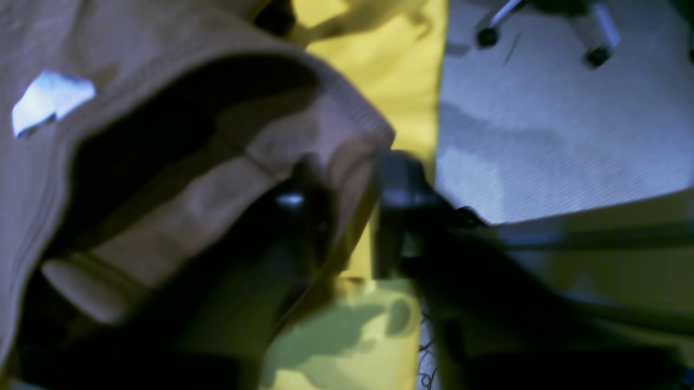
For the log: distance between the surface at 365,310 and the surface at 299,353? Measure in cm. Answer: 3.7cm
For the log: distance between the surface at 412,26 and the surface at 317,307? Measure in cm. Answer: 18.0cm
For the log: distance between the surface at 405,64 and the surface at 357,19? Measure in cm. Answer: 4.4cm
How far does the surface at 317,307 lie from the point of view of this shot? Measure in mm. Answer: 145mm
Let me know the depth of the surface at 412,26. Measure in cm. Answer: 19.0cm
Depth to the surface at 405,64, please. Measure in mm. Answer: 185mm
